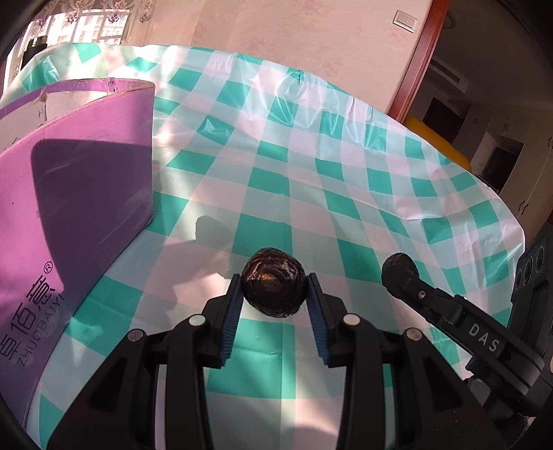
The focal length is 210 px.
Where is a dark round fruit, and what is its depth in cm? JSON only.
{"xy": [273, 278], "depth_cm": 10.8}
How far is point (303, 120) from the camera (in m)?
0.40
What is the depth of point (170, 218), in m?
0.18
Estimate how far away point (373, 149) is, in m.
0.42
